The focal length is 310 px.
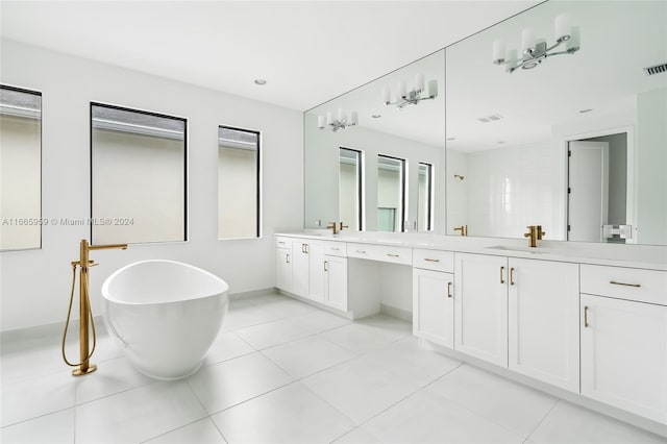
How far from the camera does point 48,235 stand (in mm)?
2920

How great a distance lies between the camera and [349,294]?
10.9 feet

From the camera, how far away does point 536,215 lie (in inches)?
93.5

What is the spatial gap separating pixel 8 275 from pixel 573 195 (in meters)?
4.67

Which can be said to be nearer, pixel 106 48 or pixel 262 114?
pixel 106 48

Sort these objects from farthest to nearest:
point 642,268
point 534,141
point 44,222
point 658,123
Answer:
point 44,222 > point 534,141 > point 658,123 > point 642,268

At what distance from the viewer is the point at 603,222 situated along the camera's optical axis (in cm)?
205

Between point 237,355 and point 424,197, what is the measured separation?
7.43 ft

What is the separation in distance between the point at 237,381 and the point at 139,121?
303 cm

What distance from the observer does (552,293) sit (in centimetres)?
186

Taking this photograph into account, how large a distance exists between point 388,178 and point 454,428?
256cm

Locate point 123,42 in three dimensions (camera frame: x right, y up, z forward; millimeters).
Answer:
(-1894, 1621, 2807)

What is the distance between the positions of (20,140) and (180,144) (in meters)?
1.38

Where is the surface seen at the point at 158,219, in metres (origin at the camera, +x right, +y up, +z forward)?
(-2.02, 0.03, 3.60)

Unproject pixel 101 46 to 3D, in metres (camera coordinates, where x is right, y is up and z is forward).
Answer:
(-2.14, 1.62, 2.87)

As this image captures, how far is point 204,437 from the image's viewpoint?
1559 millimetres

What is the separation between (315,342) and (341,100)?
3.01 m

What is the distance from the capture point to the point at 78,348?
2.62 metres

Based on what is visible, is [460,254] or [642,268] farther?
[460,254]

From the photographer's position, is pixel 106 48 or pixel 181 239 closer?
pixel 106 48

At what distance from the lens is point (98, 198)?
3227mm

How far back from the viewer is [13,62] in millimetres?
2766

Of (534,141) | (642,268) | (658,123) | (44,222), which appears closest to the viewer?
(642,268)
